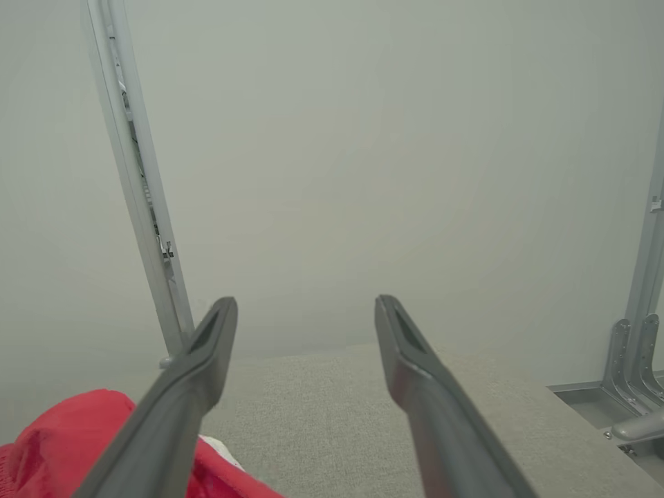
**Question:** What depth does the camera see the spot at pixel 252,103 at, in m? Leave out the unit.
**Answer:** 0.597

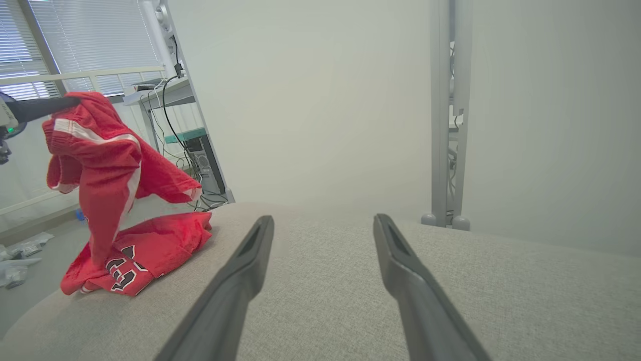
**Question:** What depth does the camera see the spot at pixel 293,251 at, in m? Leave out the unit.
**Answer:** 0.358

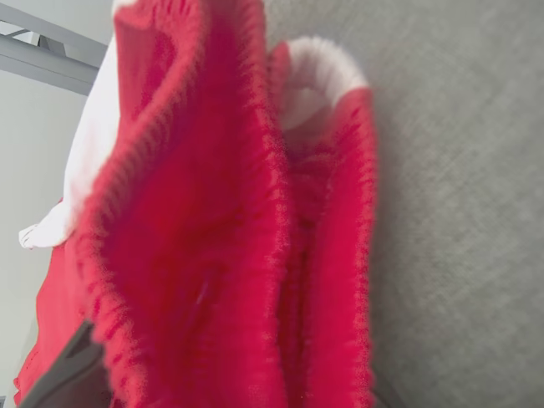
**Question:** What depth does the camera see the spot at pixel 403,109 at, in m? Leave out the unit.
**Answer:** 0.097

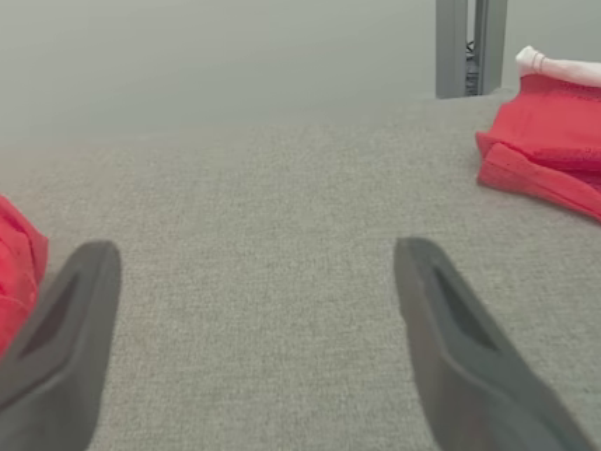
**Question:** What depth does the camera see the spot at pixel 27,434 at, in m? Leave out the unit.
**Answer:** 0.073

